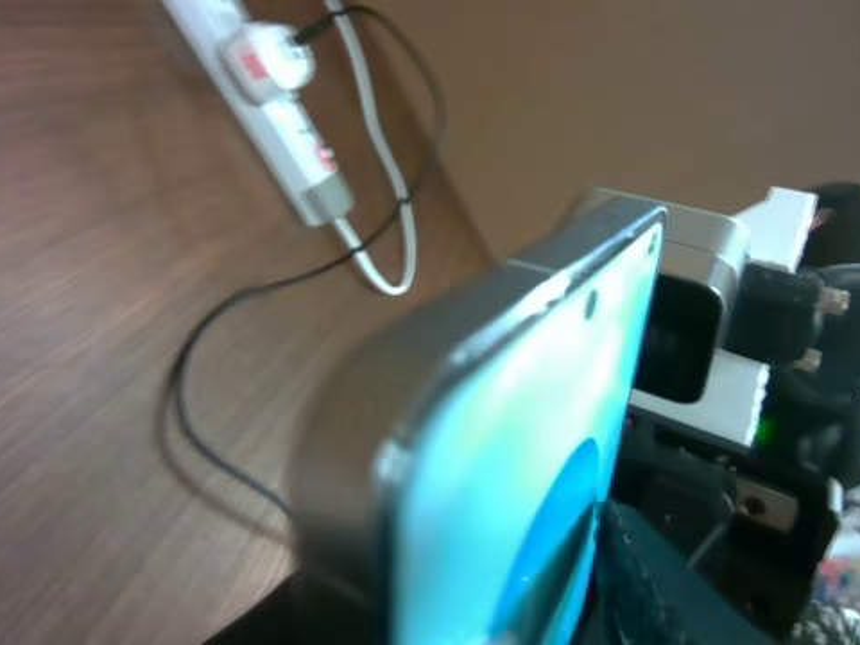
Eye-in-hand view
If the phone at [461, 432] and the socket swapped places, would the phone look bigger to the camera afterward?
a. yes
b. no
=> b
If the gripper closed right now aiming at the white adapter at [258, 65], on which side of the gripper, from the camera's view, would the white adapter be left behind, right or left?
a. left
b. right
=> a
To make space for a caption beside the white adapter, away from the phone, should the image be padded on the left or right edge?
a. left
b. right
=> a
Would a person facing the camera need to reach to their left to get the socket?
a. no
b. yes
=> a
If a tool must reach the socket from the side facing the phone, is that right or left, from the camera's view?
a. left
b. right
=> b
